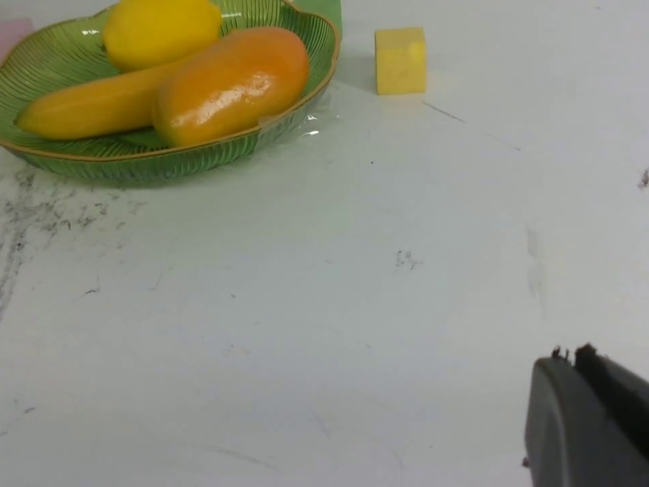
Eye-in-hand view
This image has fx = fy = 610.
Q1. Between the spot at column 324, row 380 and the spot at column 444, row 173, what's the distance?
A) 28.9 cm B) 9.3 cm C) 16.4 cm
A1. C

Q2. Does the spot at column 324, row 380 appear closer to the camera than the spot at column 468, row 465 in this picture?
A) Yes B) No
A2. B

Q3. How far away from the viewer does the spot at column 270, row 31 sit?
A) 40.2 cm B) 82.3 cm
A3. A

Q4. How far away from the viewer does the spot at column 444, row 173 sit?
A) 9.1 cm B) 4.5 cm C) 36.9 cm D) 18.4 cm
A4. C

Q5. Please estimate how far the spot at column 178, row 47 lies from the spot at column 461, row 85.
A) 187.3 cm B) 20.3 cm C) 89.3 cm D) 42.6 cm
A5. B

